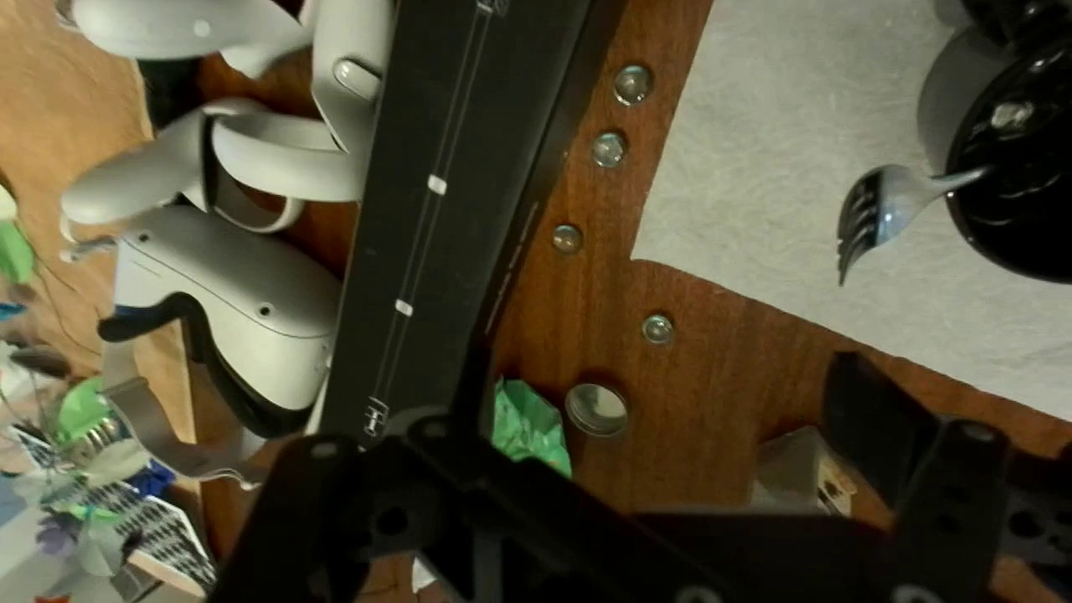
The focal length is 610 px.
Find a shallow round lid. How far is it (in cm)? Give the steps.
Location: (596, 410)
Endpoints: (565, 410), (626, 410)
Size in pixels = 626 - 565 = 61 px
Actual size ≈ 4.1 cm
Depth = focal length * actual size / size in pixels = 610 * 4.1 / 61 = 41.0 cm
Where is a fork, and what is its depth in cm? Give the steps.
Location: (891, 204)
Endpoints: (872, 170), (911, 221)
Size in pixels = sqrt((911 - 872)^2 + (221 - 170)^2) = 64 px
Actual size ≈ 2.0 cm
Depth = focal length * actual size / size in pixels = 610 * 2.0 / 64 = 19.1 cm
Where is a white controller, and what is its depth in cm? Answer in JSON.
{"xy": [294, 171], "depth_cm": 32.0}
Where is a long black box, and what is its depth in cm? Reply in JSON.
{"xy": [436, 192], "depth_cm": 30.6}
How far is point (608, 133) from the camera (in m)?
0.328
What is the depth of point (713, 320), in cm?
35.8
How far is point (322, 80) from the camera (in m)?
0.335
